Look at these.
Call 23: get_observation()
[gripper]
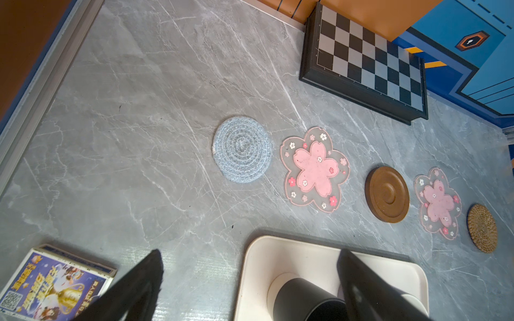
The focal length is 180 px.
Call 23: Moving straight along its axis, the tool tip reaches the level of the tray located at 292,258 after 13 centimetres.
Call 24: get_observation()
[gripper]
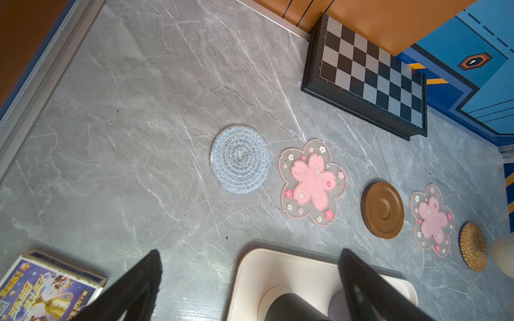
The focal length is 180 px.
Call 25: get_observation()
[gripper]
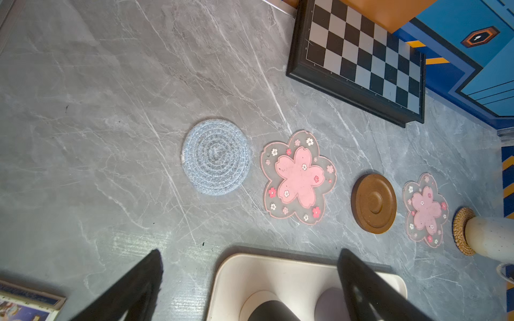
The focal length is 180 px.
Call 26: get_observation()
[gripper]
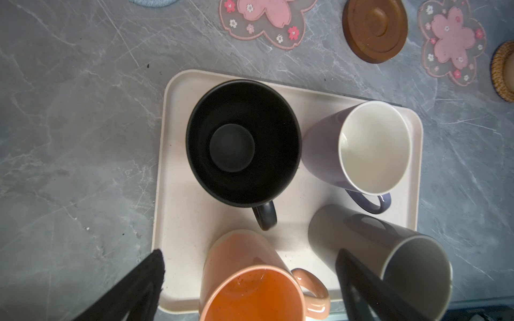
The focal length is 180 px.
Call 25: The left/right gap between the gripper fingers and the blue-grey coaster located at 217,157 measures 5 centimetres left.
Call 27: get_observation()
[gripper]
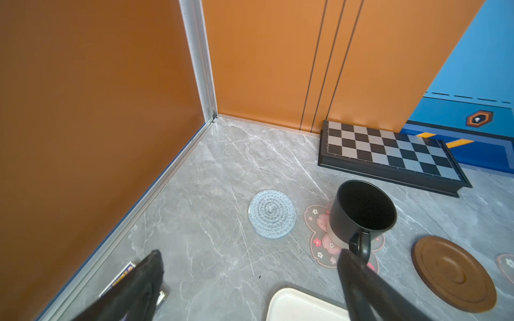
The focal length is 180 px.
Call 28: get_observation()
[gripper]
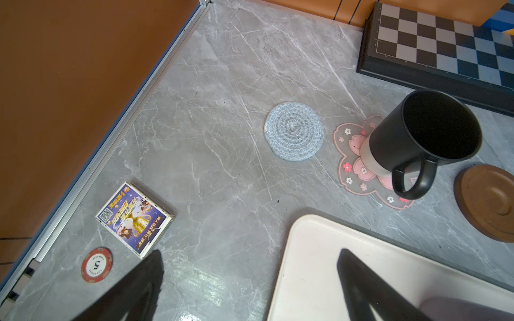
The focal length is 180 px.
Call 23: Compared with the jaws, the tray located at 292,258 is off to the right.
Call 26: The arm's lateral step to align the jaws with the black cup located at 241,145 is 1 centimetre left.
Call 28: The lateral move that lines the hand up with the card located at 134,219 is 16 centimetres left.
